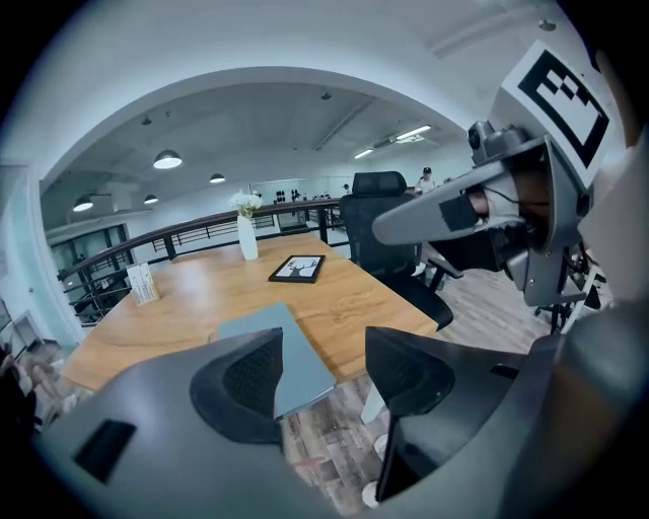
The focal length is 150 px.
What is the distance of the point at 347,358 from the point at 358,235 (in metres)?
0.82

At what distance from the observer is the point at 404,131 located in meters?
3.65

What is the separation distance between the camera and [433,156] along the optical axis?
3.72 meters

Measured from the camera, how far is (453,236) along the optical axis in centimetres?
7.8

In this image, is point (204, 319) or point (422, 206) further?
point (204, 319)

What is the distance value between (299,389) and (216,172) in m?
6.59

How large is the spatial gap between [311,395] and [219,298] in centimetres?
37.9

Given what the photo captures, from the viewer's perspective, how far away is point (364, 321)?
0.29 meters

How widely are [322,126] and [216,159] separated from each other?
148.34 inches

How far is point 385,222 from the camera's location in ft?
0.37

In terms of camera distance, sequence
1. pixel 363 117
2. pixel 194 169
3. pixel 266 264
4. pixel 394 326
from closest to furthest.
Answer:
pixel 394 326 → pixel 266 264 → pixel 363 117 → pixel 194 169

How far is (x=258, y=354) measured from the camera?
62 millimetres

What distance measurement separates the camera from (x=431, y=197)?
0.08 m

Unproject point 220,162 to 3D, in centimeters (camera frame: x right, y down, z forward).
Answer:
(-367.4, -331.2, 427.1)

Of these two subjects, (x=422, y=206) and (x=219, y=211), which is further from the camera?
(x=219, y=211)

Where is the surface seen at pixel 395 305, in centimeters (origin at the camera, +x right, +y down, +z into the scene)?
(16.4, 11.4, 32.7)

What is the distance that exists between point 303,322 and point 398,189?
3.260ft

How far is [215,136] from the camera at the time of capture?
9.779 ft

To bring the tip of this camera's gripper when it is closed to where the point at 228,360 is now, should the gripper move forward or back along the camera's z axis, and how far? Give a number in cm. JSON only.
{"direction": "back", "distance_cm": 6.3}

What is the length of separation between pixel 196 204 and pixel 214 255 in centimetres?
598.6

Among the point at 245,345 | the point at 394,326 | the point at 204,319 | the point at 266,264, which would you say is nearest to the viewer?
the point at 245,345

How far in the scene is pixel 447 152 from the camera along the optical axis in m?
3.28

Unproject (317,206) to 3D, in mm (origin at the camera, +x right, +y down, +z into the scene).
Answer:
(-59, -413, 1218)

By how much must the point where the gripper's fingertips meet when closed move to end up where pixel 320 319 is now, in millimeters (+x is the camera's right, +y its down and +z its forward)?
(-17, 80, 200)

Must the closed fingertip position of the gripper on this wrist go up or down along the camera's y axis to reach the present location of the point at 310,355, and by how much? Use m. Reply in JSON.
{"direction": "down", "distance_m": 0.104}

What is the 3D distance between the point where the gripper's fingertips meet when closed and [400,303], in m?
0.28

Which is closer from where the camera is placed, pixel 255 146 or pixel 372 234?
pixel 372 234
